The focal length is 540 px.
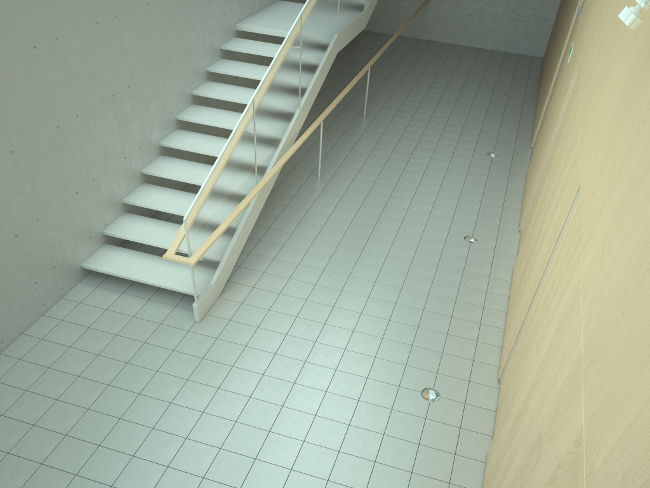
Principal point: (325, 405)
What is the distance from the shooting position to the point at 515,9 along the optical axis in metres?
12.8

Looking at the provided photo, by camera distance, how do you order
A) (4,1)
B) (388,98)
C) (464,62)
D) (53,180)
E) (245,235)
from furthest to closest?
(464,62)
(388,98)
(245,235)
(53,180)
(4,1)

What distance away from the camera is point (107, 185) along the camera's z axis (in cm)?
613

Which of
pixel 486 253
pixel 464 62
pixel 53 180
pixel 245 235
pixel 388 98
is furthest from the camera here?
pixel 464 62

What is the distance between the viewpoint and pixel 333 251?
22.4 ft

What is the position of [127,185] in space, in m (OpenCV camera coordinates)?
(-2.37, -2.64, 6.47)

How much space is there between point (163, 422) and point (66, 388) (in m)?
1.03

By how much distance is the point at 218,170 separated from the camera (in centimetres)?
528

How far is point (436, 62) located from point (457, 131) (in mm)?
4058

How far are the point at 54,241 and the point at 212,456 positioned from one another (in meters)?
2.98

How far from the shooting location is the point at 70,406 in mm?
4847

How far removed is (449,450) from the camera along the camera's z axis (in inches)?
187

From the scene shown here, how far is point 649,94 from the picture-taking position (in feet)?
8.73

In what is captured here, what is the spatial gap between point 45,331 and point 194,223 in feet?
6.31

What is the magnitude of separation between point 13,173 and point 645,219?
16.6ft

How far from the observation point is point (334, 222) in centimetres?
731

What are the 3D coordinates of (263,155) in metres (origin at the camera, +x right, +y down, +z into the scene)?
(-0.72, -2.90, 6.25)

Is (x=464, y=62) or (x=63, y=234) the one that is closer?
(x=63, y=234)

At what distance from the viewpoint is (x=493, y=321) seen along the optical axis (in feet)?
19.8

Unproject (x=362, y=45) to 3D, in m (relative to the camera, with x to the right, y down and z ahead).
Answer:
(0.92, -8.75, 13.11)

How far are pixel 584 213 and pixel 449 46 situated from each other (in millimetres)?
12818

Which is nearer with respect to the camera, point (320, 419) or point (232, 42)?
point (320, 419)

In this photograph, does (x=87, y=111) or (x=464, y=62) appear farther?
(x=464, y=62)
